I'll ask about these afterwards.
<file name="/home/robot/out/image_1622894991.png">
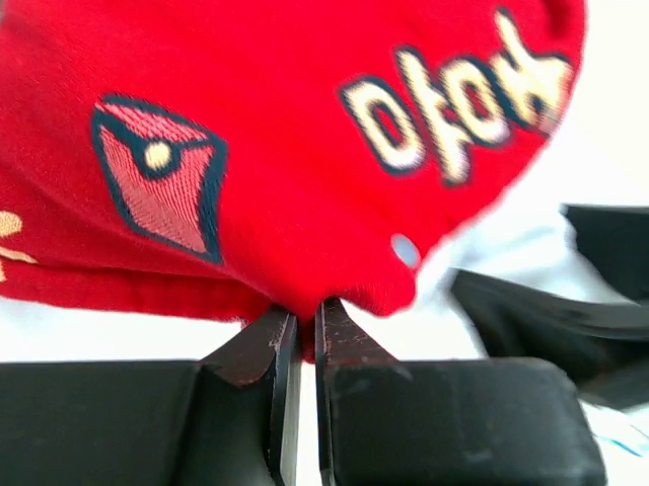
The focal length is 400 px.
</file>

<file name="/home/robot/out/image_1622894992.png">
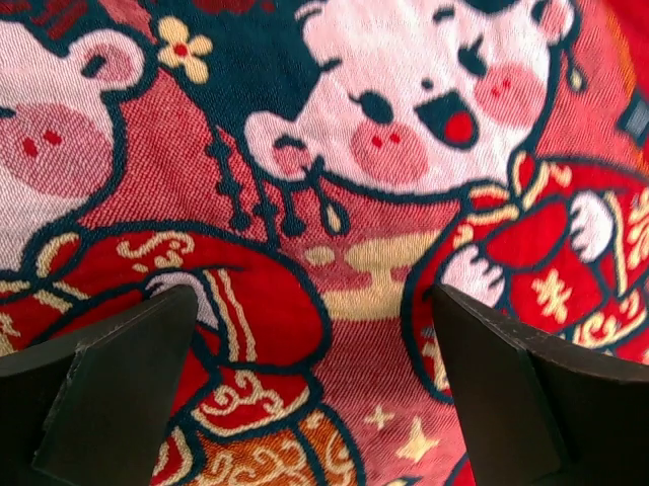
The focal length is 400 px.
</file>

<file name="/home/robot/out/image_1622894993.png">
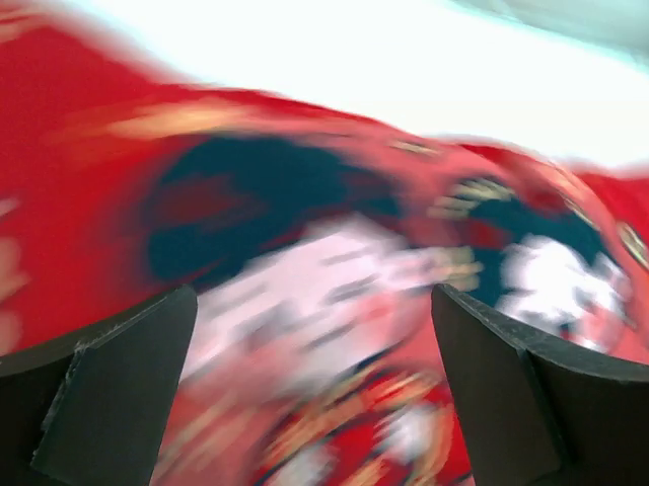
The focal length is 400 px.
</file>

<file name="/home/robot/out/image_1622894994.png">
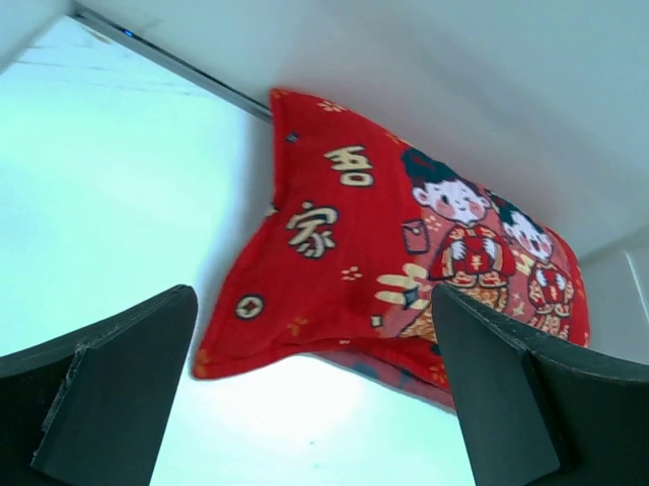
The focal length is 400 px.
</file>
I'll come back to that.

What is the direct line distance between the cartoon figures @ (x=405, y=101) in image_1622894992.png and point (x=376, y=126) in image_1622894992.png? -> 1.5 centimetres
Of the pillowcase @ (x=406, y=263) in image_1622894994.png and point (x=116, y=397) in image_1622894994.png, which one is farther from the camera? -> The pillowcase @ (x=406, y=263) in image_1622894994.png
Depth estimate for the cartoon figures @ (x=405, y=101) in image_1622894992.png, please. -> 14.5 centimetres
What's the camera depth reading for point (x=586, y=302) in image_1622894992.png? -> 16.8 centimetres
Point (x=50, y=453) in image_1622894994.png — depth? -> 7.3 centimetres
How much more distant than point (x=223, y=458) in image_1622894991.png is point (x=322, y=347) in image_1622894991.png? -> 3.8 centimetres
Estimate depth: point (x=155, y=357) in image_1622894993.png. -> 11.7 centimetres
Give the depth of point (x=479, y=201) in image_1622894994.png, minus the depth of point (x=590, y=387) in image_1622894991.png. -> 45.3 centimetres
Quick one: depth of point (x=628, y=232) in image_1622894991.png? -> 20.9 centimetres
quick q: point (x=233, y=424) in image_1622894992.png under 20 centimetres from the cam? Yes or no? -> Yes
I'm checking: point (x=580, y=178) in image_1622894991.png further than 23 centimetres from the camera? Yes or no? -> Yes
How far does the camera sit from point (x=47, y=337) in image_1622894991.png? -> 26.0 centimetres
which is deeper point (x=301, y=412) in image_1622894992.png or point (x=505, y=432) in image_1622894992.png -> Point (x=301, y=412) in image_1622894992.png
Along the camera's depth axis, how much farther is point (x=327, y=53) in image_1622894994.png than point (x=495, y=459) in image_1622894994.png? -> 52.9 centimetres
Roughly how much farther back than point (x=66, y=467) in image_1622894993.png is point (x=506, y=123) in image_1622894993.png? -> 39.7 centimetres
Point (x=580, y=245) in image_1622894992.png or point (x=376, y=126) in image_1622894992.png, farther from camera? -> Point (x=580, y=245) in image_1622894992.png
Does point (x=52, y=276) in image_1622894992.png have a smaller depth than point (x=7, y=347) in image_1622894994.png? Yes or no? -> Yes
